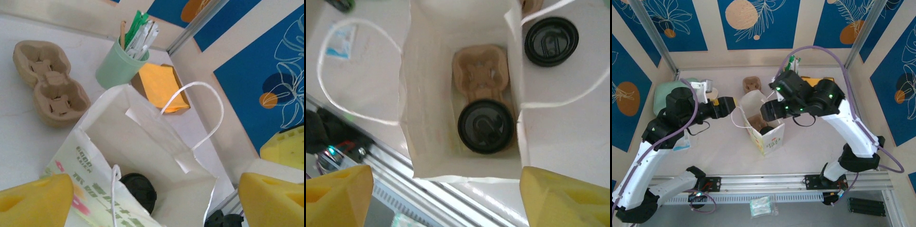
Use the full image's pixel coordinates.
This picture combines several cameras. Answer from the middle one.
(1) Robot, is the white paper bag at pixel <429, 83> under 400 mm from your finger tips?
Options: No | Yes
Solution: Yes
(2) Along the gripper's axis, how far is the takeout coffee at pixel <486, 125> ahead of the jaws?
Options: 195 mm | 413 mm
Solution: 195 mm
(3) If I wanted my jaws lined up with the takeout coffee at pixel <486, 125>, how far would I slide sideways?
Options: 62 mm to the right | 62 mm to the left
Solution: 62 mm to the right
